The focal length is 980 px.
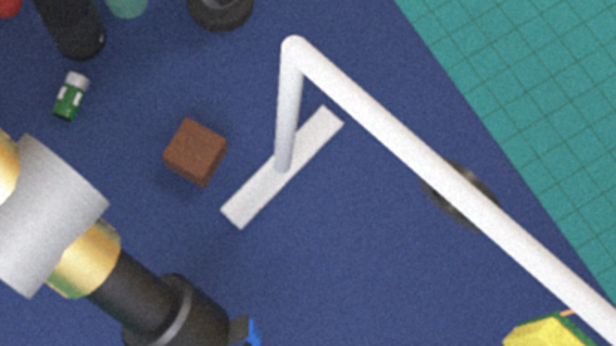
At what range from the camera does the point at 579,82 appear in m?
1.936

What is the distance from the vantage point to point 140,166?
3.478 ft

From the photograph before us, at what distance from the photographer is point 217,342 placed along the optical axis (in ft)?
2.717

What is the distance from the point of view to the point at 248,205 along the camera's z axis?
3.426 feet

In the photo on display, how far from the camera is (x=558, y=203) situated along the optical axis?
1.880 meters

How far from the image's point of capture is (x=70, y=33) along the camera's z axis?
0.999 m

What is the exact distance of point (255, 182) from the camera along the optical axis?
3.446 ft

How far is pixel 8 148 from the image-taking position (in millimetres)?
708
